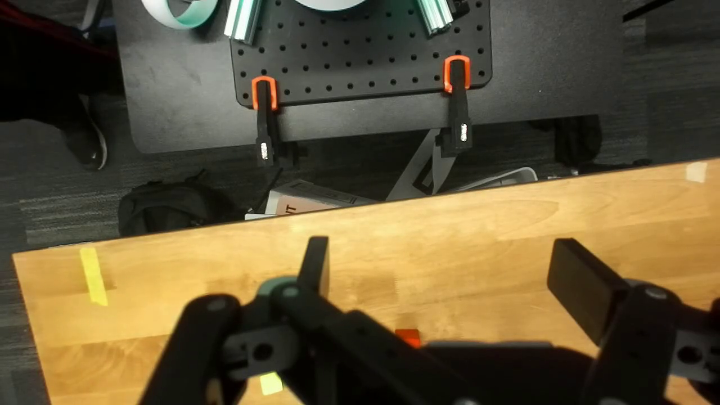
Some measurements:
Give me the range from the camera to the spot at pixel (679,374). (in centimeters)
11.6 centimeters
Is it the black perforated plate at (360,64) or the spot at pixel (198,199) that's farther from the camera?
The spot at pixel (198,199)
Order the spot at pixel (275,354) and the spot at pixel (109,120) by distance to the camera: which is closest?
The spot at pixel (275,354)
I need to know if the spot at pixel (214,99) is closer than 40 centimeters to the camera. Reply YES or NO.
NO
Tell me if the spot at pixel (453,319) is beyond 30 centimeters from the camera. Reply YES or NO.
YES
How far is the spot at pixel (375,266) from where the picture was taken (centimeters)?
56.5 centimeters
